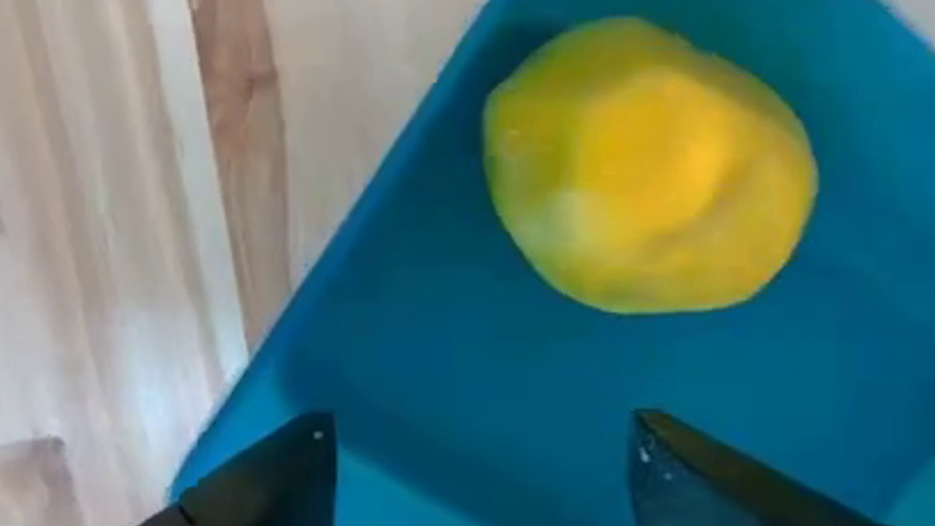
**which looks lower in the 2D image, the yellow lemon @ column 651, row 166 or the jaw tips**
The jaw tips are lower in the 2D image.

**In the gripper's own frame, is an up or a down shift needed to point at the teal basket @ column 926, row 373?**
Move the gripper down.

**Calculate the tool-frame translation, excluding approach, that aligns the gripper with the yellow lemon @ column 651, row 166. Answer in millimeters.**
You'd move 29 millimeters right and 37 millimeters up.

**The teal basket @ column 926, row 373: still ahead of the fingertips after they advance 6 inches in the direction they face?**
nope

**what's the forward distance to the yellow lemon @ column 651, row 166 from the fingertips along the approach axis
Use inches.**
Close to 1.2 inches.

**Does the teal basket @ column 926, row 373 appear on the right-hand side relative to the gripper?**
yep

